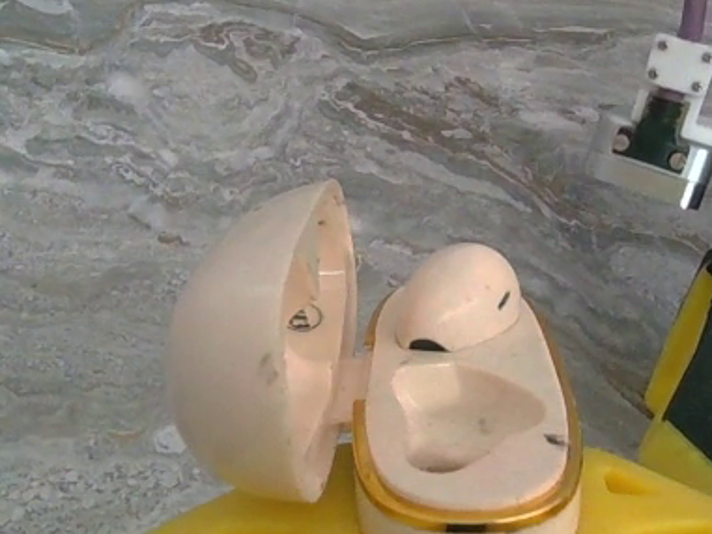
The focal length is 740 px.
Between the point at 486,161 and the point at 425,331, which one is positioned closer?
the point at 425,331

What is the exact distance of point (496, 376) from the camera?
0.08 metres

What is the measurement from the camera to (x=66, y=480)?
0.762 ft

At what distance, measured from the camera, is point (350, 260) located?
0.11 meters

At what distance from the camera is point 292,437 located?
6.3cm

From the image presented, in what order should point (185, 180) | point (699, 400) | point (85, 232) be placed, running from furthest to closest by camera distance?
1. point (185, 180)
2. point (85, 232)
3. point (699, 400)

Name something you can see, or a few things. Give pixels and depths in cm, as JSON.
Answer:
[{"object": "pinkish charging case", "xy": [464, 473], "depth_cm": 6.6}]

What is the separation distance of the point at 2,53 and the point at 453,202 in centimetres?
21.1

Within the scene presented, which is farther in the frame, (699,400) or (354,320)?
(699,400)

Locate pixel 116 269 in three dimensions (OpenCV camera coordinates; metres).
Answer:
(-0.086, 0.001, 0.281)

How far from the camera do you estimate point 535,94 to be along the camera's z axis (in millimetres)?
413

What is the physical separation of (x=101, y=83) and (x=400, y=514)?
0.32 metres

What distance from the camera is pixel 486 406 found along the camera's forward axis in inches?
3.05

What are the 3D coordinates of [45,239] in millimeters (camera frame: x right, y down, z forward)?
(-112, -10, 283)

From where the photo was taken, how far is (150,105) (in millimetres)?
339

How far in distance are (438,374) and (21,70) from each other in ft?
1.03

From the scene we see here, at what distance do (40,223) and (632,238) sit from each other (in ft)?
0.86

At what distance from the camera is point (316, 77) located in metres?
0.38
